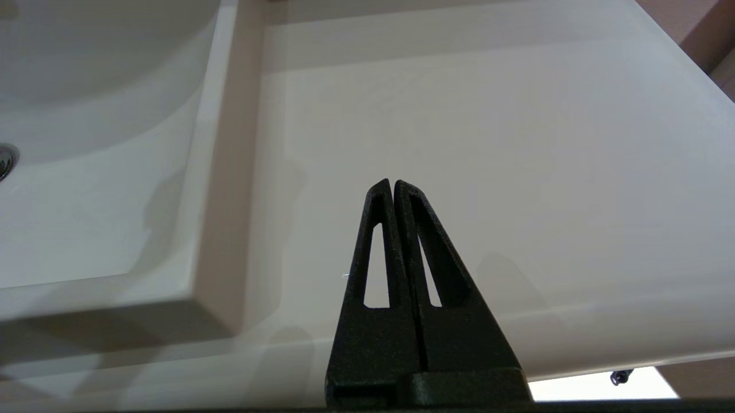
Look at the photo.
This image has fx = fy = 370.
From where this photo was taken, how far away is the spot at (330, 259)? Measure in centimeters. 23 cm
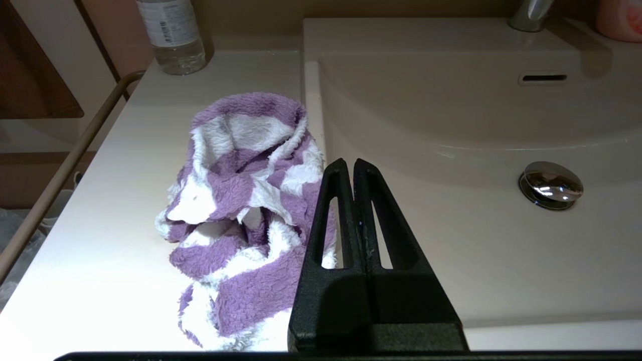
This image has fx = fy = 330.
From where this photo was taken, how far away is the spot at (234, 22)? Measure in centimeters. 52 cm
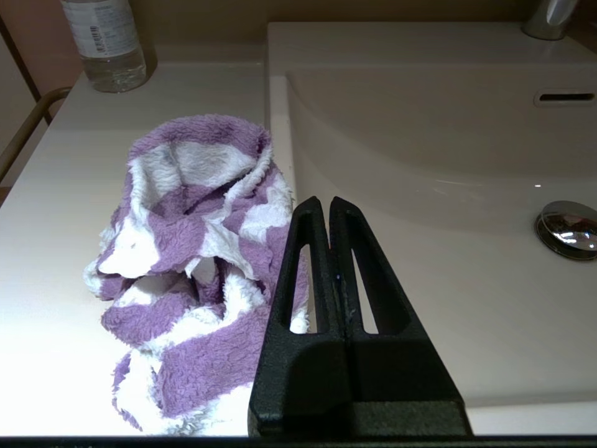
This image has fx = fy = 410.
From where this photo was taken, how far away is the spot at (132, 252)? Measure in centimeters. 18 cm
